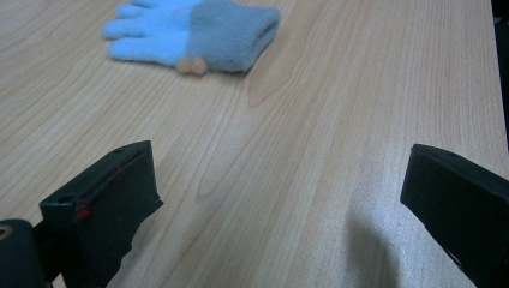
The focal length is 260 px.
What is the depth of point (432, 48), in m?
0.17
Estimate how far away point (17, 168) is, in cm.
13.3
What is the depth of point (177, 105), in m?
0.15
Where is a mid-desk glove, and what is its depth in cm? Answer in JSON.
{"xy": [198, 36], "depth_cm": 16.6}
